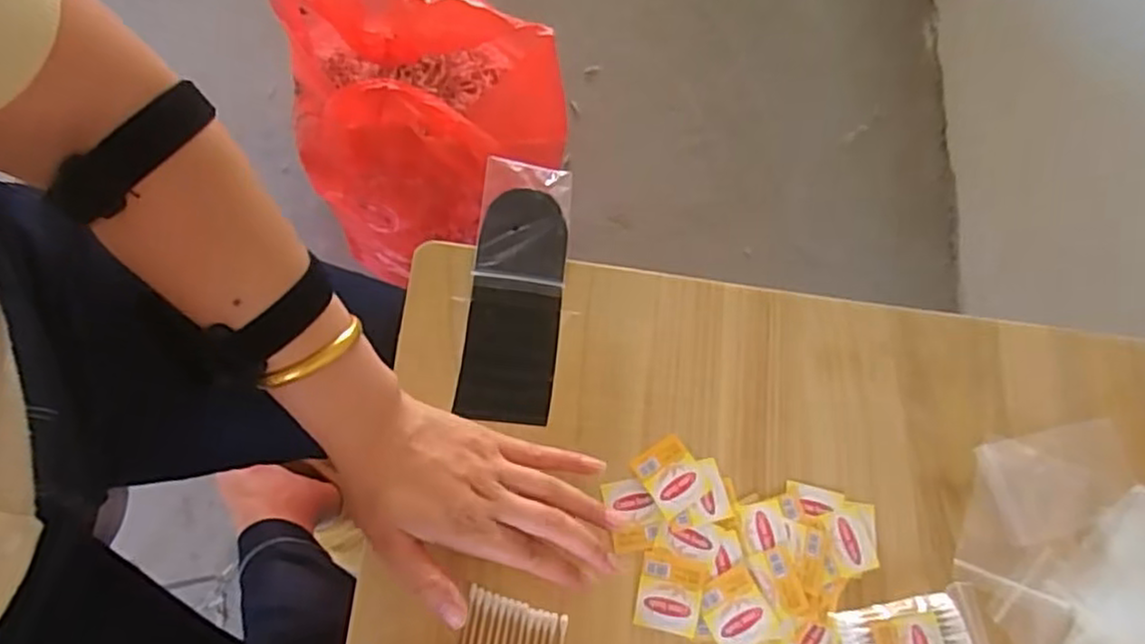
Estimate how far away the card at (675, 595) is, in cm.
44.5
